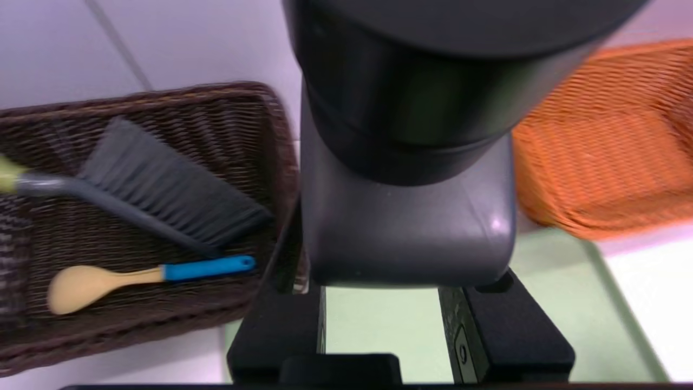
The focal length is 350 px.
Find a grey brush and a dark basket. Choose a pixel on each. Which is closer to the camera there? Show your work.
Grey brush: pixel (138, 180), depth ≈ 28.8 cm
Dark basket: pixel (220, 122), depth ≈ 32.5 cm
Depths: 28.8 < 32.5
Answer: grey brush
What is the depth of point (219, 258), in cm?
32.6
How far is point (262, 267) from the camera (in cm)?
33.8
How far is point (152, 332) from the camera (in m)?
0.23
